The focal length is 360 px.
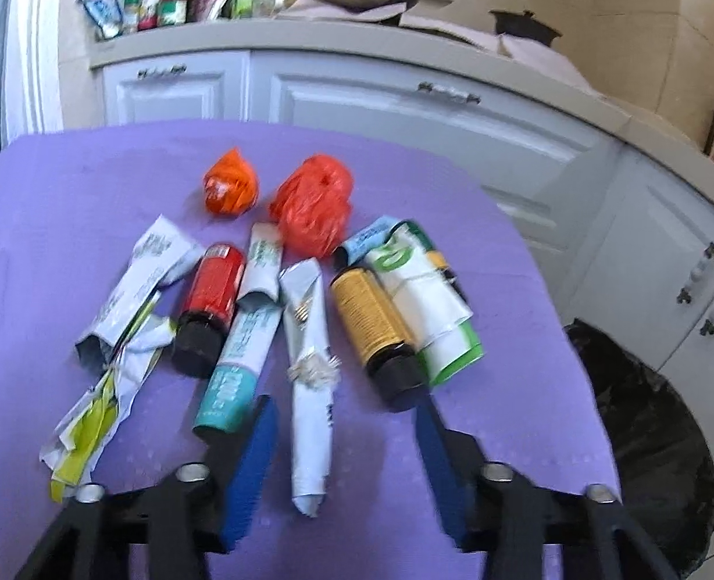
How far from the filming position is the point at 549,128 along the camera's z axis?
0.61m

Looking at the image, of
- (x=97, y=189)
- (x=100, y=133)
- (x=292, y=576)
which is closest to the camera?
(x=292, y=576)

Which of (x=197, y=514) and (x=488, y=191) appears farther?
(x=488, y=191)

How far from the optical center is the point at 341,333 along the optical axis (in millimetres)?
170

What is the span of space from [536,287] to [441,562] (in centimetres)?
19.0

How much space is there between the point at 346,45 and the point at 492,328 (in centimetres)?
60.3

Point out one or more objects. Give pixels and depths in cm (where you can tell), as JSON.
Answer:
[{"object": "purple tablecloth", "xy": [26, 219]}, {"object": "black bin bag", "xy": [648, 423], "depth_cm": 28.4}, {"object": "white crumpled tube", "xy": [309, 405], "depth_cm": 12.2}]

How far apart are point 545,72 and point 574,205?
308mm

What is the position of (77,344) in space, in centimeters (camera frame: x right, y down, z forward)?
(-11.5, 2.0, 11.4)

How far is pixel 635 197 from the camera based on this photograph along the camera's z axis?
0.56 metres

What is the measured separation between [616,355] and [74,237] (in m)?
0.50

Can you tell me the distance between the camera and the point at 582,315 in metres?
0.71

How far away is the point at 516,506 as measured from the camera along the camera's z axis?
0.194 ft

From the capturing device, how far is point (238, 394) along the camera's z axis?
122 mm

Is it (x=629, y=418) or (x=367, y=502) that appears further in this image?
(x=629, y=418)

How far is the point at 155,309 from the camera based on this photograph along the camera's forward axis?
0.16 meters

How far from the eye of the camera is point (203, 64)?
58.0 centimetres

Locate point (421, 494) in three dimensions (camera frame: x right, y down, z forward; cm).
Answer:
(2.4, 7.4, 11.4)
